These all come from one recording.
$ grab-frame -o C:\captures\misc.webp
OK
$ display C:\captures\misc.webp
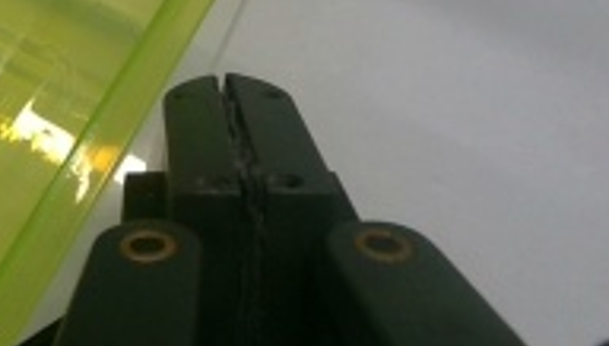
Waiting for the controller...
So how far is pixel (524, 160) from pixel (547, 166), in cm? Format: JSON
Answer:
{"result_cm": 0.5}
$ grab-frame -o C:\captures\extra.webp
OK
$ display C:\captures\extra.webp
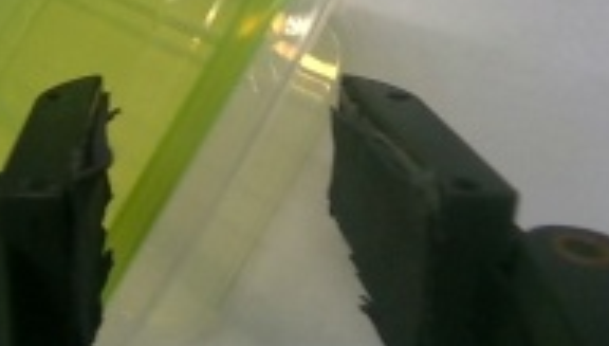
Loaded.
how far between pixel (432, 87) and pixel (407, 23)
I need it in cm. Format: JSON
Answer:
{"result_cm": 1.6}
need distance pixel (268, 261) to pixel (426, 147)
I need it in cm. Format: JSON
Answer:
{"result_cm": 7.3}
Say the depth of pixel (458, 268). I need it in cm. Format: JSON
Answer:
{"result_cm": 7.5}
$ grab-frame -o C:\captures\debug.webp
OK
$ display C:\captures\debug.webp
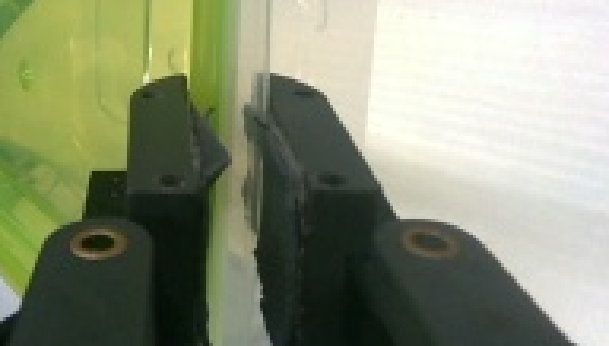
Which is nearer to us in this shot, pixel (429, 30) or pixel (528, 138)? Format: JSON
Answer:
{"result": "pixel (528, 138)"}
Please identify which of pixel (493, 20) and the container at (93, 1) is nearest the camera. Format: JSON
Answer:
{"result": "container at (93, 1)"}
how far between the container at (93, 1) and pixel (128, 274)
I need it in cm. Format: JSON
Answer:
{"result_cm": 13.6}
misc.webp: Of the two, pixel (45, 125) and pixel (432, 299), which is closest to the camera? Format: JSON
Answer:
{"result": "pixel (432, 299)"}
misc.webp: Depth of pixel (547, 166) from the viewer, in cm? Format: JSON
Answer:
{"result_cm": 16.9}
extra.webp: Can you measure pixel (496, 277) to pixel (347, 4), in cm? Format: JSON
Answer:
{"result_cm": 9.6}
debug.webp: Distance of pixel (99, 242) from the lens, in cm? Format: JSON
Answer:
{"result_cm": 7.0}
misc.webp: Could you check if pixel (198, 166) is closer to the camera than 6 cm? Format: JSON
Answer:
{"result": false}
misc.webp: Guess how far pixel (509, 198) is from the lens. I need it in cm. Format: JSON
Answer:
{"result_cm": 16.5}
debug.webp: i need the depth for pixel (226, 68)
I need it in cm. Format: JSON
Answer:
{"result_cm": 10.1}
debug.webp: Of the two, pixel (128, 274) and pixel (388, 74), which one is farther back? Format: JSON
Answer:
{"result": "pixel (388, 74)"}
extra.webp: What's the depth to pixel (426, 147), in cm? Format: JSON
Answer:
{"result_cm": 8.3}
